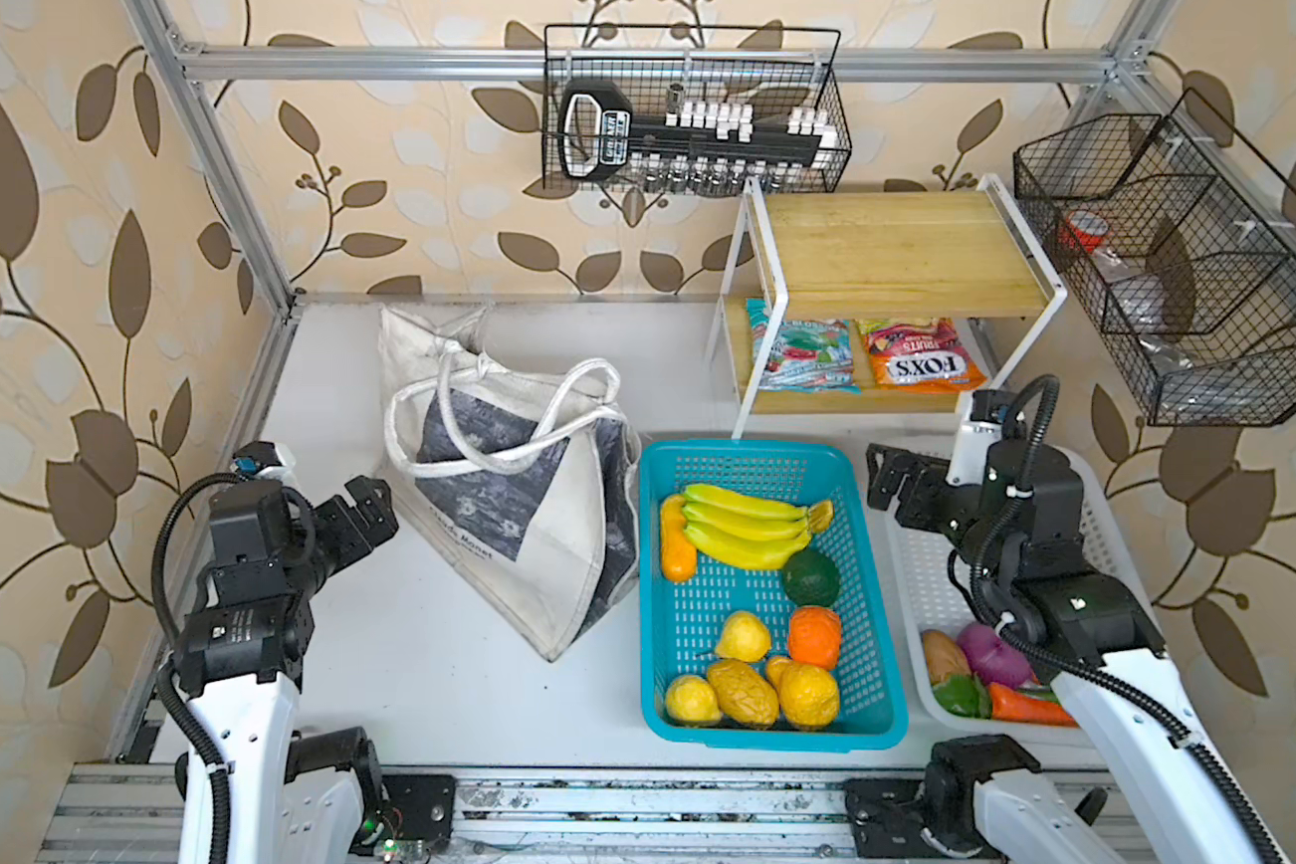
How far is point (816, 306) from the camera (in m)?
0.762
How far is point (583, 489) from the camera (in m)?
0.823
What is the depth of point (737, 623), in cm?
83.8
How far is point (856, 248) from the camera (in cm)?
82.7
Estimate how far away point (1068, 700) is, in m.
0.513
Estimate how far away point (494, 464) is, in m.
0.751
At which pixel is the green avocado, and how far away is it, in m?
(810, 577), 0.854 m
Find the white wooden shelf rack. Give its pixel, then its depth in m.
(826, 253), 0.818 m
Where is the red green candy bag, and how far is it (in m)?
(809, 355), 0.905 m
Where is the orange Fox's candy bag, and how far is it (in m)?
(909, 356), 0.911 m
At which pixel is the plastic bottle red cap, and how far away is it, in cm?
(1133, 296), 72.6 cm
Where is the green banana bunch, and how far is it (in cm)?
(730, 527), 91.6 cm
